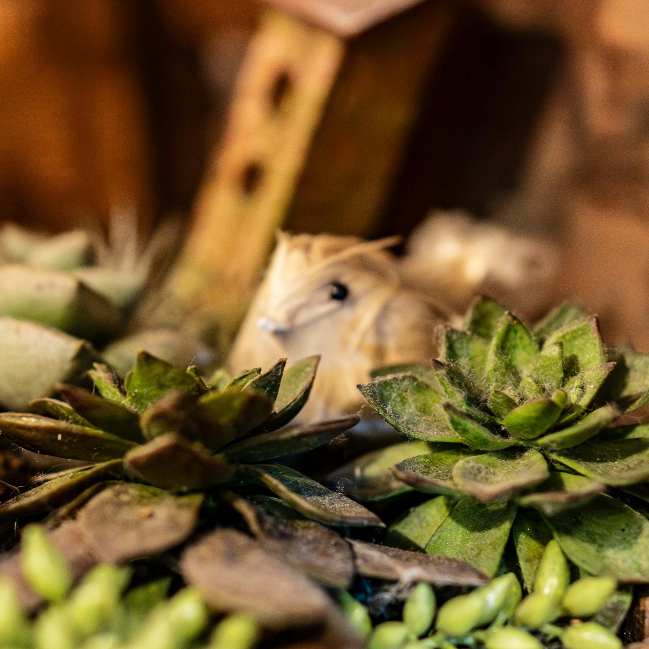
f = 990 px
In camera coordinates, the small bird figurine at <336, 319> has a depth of 21.9 cm.
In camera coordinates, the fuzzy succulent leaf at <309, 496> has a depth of 17.9 cm.
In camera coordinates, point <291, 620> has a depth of 14.7 cm.
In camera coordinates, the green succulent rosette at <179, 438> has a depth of 16.3 cm.
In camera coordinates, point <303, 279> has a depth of 21.8 cm.
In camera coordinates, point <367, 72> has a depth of 28.8 cm.
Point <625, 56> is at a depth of 28.4 cm.
